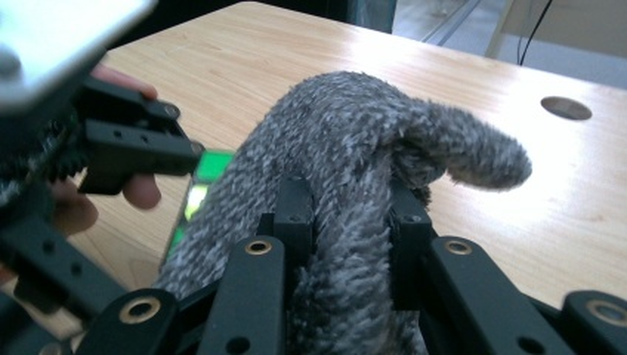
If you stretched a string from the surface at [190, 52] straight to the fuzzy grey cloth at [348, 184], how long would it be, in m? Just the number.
0.448
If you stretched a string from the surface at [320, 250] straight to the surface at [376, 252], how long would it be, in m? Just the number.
0.013
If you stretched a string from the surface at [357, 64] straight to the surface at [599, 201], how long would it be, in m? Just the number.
0.296
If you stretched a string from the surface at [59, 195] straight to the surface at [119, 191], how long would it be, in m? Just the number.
0.023
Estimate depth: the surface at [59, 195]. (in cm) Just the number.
13.7
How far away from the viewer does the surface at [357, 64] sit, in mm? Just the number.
426
